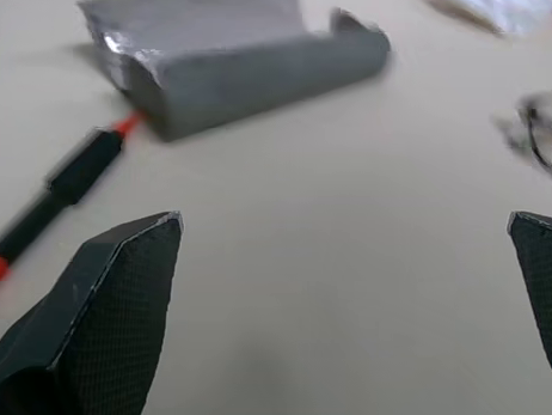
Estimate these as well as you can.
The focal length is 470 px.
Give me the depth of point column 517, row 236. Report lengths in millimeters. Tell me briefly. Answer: Somewhere near 96 millimeters.
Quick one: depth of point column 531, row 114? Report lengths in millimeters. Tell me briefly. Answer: Looks like 272 millimeters.
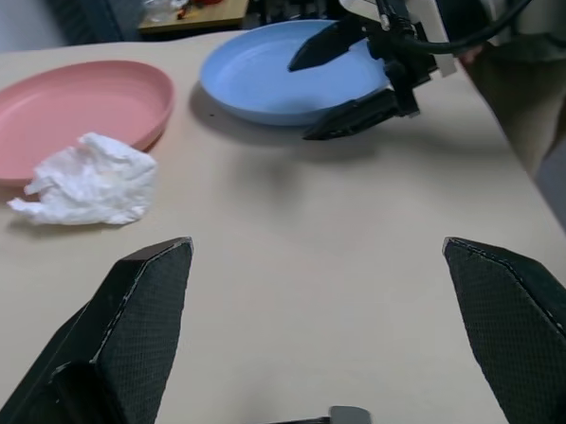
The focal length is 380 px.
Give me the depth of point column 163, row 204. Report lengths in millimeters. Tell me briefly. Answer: Somewhere near 277 millimeters.
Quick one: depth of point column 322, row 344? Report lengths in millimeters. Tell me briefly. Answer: Looks like 190 millimeters.
